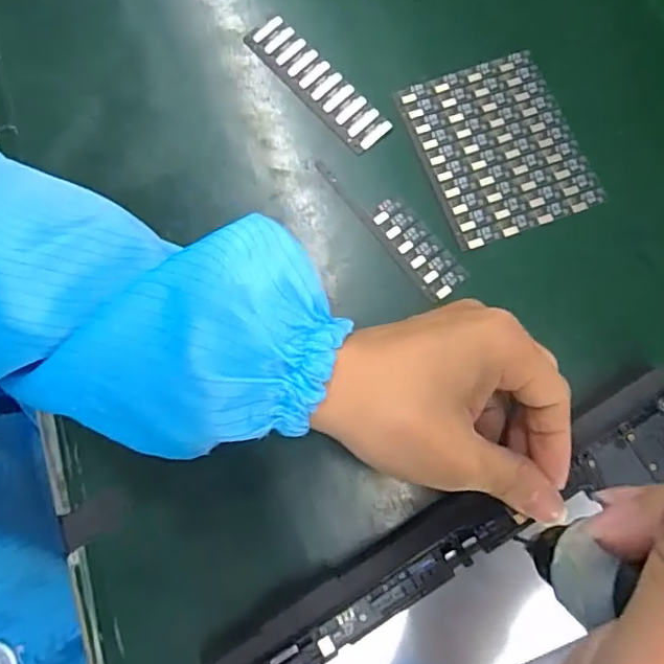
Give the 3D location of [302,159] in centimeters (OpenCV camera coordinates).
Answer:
(-1.6, -9.3, 32.1)

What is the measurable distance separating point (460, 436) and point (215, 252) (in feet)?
0.376

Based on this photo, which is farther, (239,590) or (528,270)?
(528,270)

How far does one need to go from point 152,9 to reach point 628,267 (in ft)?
1.009

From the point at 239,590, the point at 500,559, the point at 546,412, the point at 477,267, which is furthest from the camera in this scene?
the point at 500,559

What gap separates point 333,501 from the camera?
29.2 cm

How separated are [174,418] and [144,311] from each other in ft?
0.134

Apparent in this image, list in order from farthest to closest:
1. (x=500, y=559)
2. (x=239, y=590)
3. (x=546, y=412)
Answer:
(x=500, y=559) > (x=239, y=590) > (x=546, y=412)

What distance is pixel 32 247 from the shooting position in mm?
232

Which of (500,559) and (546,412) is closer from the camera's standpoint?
(546,412)

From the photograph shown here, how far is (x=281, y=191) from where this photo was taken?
1.039 feet

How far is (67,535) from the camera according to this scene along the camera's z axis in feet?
0.919

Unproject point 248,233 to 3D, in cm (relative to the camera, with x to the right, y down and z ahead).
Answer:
(-3.3, -3.9, 23.8)

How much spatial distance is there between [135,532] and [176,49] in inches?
10.16

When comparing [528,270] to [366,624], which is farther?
[528,270]

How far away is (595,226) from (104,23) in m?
0.302

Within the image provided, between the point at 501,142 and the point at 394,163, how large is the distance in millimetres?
60

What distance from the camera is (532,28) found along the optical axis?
35.8cm

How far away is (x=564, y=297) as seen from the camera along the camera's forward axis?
315 millimetres

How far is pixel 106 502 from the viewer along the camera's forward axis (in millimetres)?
285

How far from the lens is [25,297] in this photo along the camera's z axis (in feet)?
0.757

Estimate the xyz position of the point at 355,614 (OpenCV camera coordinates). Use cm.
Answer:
(0.9, 11.4, 25.5)

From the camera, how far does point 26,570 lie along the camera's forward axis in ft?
1.010
